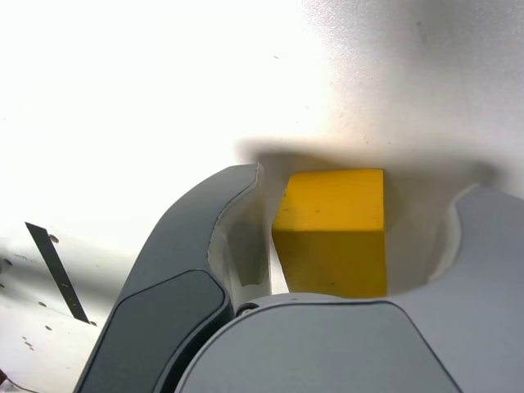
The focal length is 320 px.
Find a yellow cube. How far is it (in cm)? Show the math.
Location: (328, 225)
Endpoints: (273, 236), (384, 233)
Span in pixels = sqrt((384 - 273)^2 + (236 - 233)^2) = 111 px
True span ≈ 3.8 cm
Distance from the camera = focal length * true span / span in pixels = 320 * 3.8 / 111 = 11.0 cm
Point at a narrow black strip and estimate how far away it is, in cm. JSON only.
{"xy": [38, 233], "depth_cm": 25.7}
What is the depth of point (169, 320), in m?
0.065
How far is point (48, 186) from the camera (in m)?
0.214
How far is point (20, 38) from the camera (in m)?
0.150
